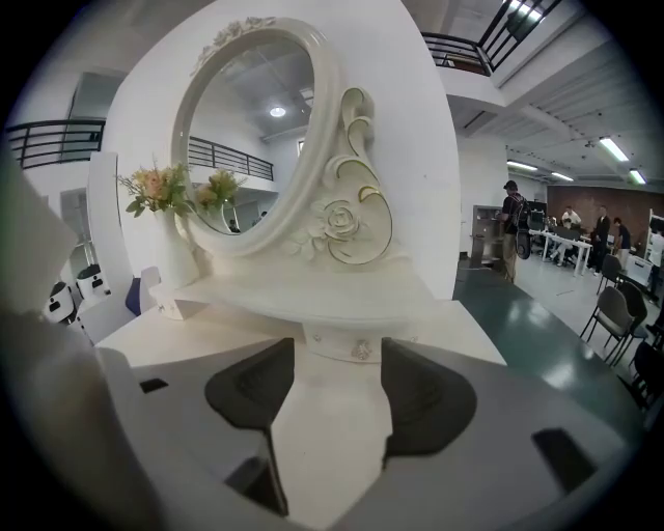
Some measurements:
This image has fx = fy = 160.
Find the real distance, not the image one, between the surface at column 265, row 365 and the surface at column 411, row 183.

32.1 cm

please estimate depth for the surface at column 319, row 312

18.1 cm

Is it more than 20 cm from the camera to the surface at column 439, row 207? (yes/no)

Yes

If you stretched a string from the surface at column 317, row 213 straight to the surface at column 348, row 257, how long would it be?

9.4 cm

